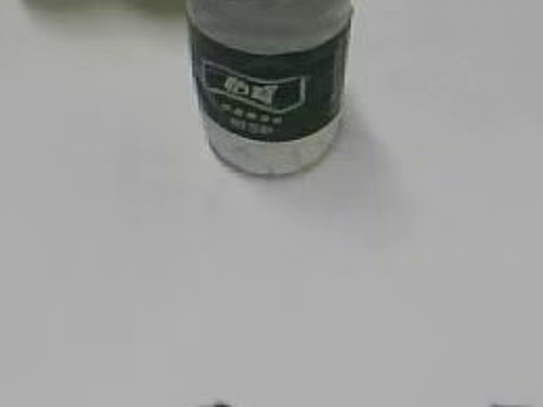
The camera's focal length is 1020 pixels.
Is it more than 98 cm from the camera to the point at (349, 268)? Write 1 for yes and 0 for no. 0
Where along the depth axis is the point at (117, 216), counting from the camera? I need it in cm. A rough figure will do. 44 cm from the camera.
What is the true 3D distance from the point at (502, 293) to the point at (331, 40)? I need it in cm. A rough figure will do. Around 12 cm.
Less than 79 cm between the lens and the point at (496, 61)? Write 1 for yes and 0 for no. 1
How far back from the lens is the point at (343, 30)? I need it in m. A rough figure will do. It's 0.40 m away.
